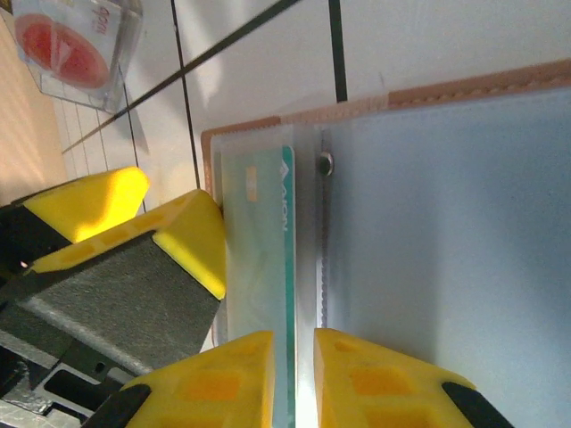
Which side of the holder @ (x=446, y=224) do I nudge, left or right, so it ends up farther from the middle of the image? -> Left
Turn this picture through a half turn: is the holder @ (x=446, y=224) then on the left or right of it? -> Left
